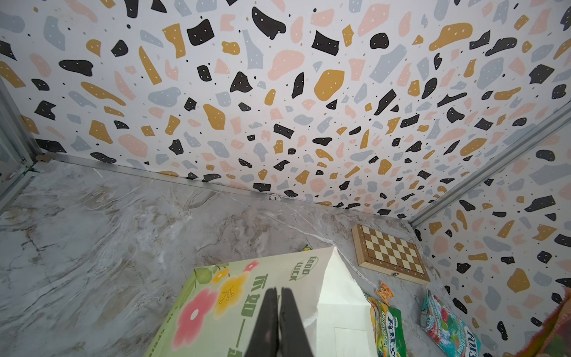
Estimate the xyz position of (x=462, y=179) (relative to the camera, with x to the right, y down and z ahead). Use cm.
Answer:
(62.5, -3.1, 69.3)

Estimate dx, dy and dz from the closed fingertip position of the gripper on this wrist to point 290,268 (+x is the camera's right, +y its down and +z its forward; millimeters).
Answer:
(9, 22, 103)

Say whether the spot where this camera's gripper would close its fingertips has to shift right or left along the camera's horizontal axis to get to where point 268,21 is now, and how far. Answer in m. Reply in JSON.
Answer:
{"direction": "left", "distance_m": 0.022}

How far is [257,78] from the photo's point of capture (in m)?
0.395

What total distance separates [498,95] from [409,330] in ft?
1.906

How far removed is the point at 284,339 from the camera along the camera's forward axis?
0.067 m

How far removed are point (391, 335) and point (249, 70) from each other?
626 millimetres

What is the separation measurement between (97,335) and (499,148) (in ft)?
3.393

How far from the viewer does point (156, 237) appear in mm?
420

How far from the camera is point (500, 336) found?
1.893 feet

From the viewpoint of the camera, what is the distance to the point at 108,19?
30.9 centimetres

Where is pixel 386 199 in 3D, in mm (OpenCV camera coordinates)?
(382, 38, 736)

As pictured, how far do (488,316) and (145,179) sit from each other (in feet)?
3.409

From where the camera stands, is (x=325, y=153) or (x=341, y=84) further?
(x=325, y=153)

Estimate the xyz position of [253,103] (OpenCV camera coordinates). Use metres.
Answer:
(-0.061, -0.171, 0.433)

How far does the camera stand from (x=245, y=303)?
0.194 m

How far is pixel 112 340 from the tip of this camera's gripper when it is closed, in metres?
0.375

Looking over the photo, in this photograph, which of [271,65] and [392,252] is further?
[392,252]

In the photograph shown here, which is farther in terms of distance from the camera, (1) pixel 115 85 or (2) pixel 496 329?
(2) pixel 496 329

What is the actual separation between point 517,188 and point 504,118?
0.212 m

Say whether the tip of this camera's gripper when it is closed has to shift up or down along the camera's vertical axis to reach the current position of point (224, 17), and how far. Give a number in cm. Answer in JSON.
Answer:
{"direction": "up", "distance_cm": 31.0}

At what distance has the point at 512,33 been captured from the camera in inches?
15.40

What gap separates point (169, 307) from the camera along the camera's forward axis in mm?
357

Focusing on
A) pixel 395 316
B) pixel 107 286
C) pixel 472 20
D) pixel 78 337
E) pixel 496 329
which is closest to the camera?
pixel 78 337

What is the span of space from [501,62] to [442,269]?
620mm

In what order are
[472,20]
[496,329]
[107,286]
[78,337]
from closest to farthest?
1. [78,337]
2. [107,286]
3. [472,20]
4. [496,329]

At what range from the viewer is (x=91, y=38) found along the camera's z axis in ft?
1.058
